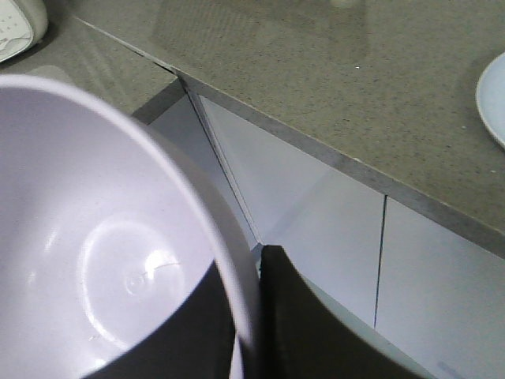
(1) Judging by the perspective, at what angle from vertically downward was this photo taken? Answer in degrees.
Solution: 37°.
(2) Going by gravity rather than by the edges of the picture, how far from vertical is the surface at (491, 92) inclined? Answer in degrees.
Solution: 59°.
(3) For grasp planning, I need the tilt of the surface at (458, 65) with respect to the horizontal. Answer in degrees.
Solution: 0°.
